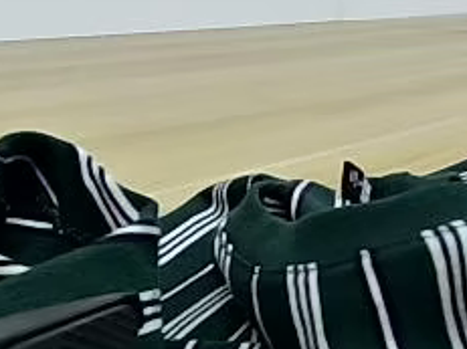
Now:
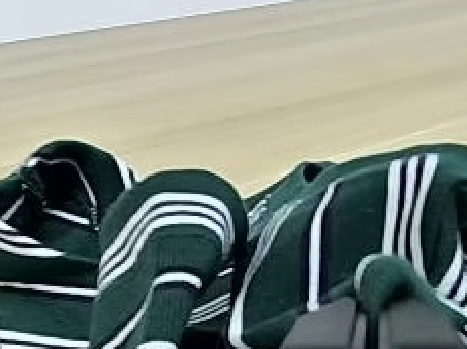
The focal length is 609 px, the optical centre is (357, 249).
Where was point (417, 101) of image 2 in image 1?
[313, 127]
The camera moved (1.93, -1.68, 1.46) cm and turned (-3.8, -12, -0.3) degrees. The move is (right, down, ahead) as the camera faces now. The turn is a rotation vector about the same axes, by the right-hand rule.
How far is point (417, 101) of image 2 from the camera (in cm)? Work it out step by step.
In image 1: (313, 127)
Lens distortion: small
With the camera's turn undone = (313, 127) rotated by (3.8, 12, 0.3) degrees = (442, 83)
Disparity in x = 442 - 417 = 25 px
Pixels from centre = 442 - 357 = 85 px
Depth = (focal length * move right - pixels from centre * move ahead) / disparity = (609 * 1.93 - 85 * 1.46) / 25 = (1175.37 - 124.1) / 25 = 1051.27 / 25 = 42.1 cm
